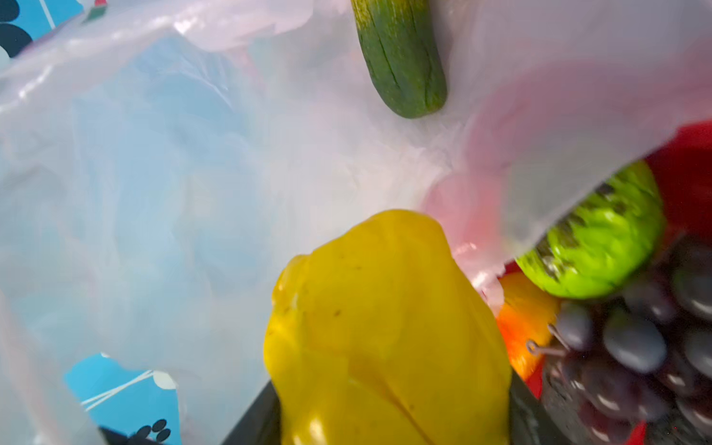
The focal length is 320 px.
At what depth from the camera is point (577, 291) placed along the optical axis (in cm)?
12.7

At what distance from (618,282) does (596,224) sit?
23 mm

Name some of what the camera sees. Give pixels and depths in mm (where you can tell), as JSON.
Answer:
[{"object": "long green fruit", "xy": [400, 48], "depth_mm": 182}, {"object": "yellow fruit", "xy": [390, 352]}]

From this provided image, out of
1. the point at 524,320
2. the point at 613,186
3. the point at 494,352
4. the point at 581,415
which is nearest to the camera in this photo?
the point at 494,352

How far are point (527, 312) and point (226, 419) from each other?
225mm

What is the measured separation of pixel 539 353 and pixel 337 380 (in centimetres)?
12.9

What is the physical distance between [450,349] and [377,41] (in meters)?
0.172

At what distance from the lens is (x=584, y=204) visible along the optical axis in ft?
0.380

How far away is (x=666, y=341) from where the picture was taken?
10.4 cm

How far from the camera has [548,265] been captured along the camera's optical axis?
0.420 feet

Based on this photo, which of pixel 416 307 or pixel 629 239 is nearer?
pixel 416 307

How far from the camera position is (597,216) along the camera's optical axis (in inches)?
4.48

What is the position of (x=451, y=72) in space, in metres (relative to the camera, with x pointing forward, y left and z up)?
(0.200, -0.063, 0.092)

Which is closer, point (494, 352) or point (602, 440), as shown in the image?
point (494, 352)

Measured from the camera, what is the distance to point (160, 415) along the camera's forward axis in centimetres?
62.8

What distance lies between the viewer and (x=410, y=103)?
0.198 metres

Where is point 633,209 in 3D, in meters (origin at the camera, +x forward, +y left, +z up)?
(0.111, -0.103, 0.004)

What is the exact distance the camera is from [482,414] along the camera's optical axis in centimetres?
7.1
